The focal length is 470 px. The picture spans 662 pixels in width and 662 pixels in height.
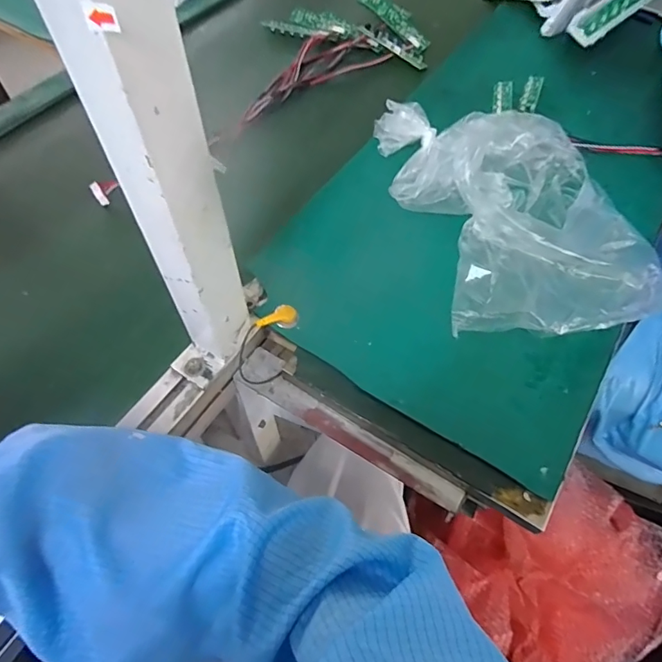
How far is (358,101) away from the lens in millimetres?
646

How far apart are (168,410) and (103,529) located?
0.134 meters

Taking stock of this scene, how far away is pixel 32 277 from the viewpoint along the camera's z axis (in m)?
0.484

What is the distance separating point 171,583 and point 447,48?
75.9 centimetres

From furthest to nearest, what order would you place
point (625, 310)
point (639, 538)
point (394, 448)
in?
point (639, 538), point (625, 310), point (394, 448)

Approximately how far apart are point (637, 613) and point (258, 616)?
0.811 metres

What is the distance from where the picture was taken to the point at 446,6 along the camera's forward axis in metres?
0.769

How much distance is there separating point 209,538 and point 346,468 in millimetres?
365

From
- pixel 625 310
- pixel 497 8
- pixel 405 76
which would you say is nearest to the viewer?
pixel 625 310

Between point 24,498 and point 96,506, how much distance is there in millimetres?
39

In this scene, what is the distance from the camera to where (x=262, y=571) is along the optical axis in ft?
0.961

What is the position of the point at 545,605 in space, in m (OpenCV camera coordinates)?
(0.378, 0.485, 0.814)

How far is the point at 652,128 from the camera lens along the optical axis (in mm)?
619

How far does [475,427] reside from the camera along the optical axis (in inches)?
16.31

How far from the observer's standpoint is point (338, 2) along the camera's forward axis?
79.9cm

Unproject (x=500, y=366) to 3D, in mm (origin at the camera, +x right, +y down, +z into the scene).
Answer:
(161, 33, 444)

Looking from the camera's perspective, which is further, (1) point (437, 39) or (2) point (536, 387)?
(1) point (437, 39)

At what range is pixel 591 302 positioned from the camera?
453 mm

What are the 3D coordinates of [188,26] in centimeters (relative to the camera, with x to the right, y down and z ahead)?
(-21.4, -45.9, 72.2)

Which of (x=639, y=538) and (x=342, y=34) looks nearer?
(x=342, y=34)

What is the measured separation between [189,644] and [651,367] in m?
0.654

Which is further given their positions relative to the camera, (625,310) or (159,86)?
(625,310)

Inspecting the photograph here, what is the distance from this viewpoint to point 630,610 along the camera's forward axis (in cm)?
78.7
